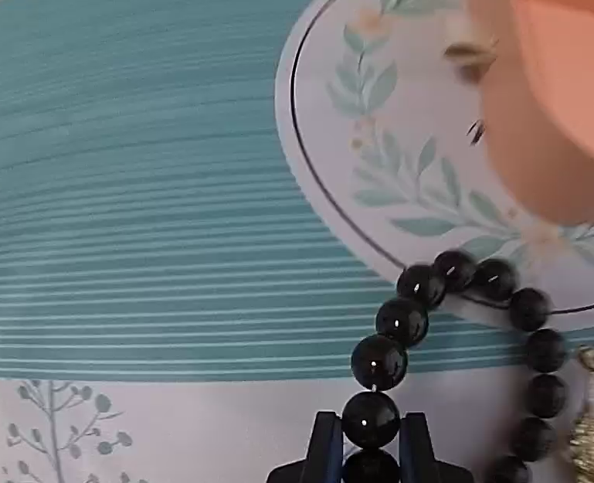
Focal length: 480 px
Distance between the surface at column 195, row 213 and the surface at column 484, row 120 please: around 0.11 metres
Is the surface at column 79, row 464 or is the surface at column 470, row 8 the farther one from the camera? the surface at column 470, row 8
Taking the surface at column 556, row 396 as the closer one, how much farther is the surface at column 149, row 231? around 0.04 metres
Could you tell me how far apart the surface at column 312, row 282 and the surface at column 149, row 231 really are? around 0.06 metres
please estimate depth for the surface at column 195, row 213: around 0.16 metres
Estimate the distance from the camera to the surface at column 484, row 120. around 0.16 metres
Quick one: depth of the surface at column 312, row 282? around 0.15 metres
